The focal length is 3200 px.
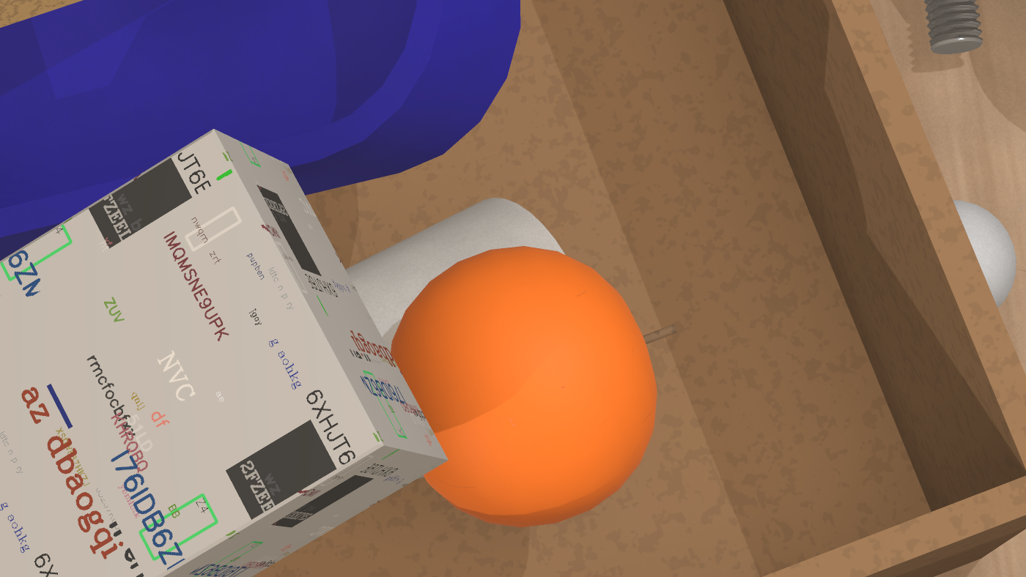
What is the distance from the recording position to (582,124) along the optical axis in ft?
3.323

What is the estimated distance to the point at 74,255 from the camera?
2.615 feet

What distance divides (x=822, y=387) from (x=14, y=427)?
0.981 feet

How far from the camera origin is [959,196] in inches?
39.82

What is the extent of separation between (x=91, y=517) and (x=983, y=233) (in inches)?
12.45

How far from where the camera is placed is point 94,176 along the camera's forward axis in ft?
3.046

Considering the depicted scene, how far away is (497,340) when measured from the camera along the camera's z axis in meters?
0.847

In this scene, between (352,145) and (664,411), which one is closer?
(352,145)

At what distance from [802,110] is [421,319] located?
0.155 metres

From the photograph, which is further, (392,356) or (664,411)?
(664,411)

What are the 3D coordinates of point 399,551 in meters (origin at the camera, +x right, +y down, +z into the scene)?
(-0.035, 0.081, 0.989)

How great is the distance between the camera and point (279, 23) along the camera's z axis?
90.3 centimetres

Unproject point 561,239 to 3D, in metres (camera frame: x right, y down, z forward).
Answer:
(0.015, -0.015, 1.006)

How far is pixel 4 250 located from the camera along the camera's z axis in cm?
91.5

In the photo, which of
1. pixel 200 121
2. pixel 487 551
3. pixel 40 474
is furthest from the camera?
pixel 487 551

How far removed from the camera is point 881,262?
36.12 inches

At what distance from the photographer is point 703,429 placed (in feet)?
3.265

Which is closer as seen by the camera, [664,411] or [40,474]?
[40,474]

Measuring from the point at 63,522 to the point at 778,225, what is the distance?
302mm

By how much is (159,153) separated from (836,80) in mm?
195

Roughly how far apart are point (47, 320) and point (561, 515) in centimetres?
15.7

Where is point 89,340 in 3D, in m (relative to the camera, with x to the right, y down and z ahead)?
(-0.105, 0.013, 0.794)

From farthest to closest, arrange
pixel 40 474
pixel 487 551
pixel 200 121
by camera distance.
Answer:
pixel 487 551 > pixel 200 121 > pixel 40 474
